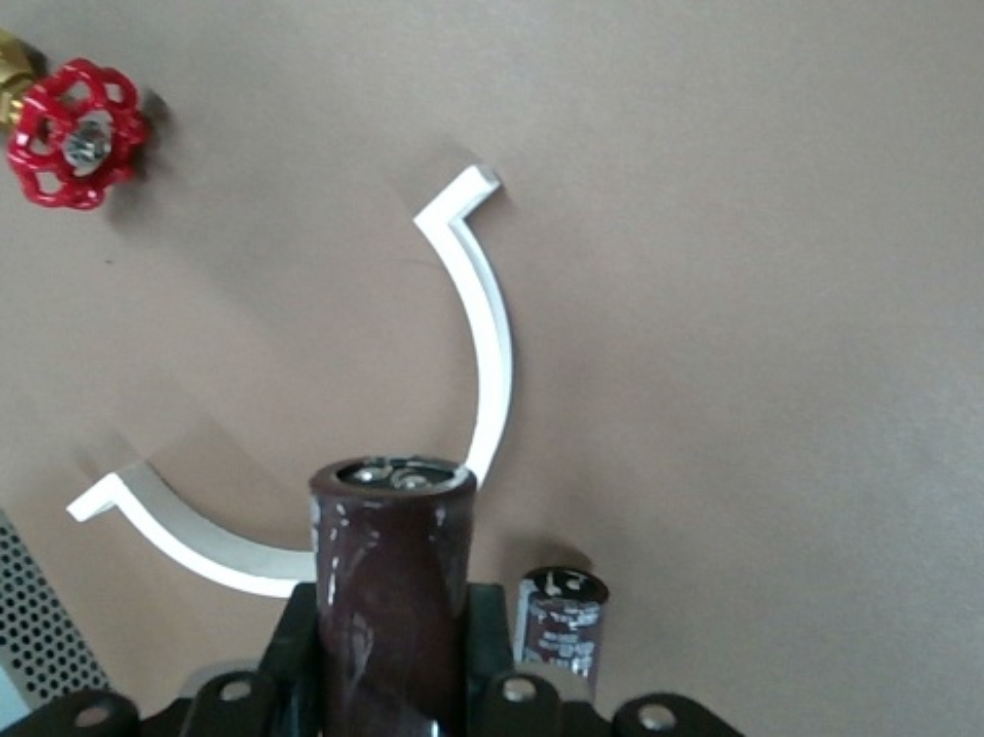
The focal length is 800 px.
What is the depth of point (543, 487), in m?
0.284
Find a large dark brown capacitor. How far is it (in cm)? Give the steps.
Pixel: (393, 643)
Opposite edges: (323, 647), (463, 647)
Span in pixels = 463 - 323 = 140 px
Physical span ~ 2.5 cm
Distance = focal length * physical span / span in pixels = 800 * 2.5 / 140 = 14.3 cm
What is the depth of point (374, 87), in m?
0.269
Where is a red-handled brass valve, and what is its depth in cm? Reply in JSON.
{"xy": [60, 124], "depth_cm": 24.7}
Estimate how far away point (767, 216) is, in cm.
25.2
